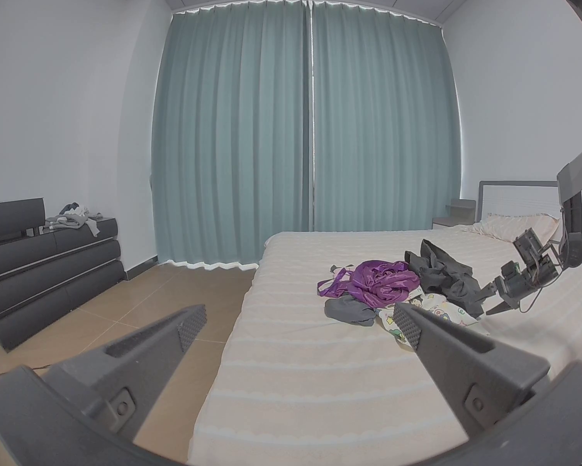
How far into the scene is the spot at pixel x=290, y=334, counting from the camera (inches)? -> Around 18.5 in.
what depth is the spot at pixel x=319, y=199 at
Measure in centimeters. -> 176.7 cm or so.
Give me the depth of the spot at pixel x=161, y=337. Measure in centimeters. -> Looks like 6.5 cm.
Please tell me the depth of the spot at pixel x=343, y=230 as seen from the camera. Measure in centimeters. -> 182.7 cm.
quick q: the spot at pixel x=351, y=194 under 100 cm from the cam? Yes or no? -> no
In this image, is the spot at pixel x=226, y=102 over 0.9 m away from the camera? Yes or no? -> yes
